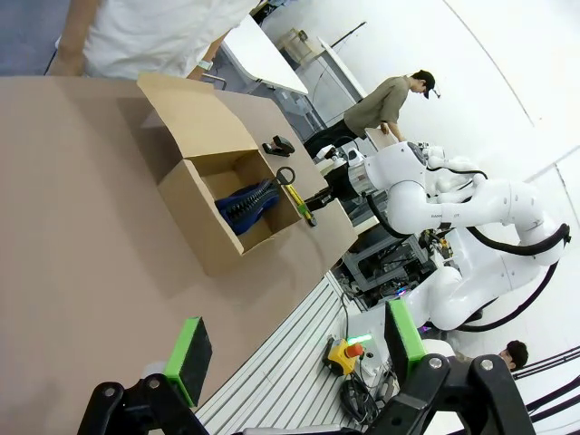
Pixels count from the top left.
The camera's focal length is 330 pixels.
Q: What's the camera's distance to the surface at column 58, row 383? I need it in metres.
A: Approx. 0.270 m.
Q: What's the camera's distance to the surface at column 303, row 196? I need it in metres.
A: Approx. 0.958 m.
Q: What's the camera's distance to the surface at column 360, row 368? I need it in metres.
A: Approx. 0.944 m.
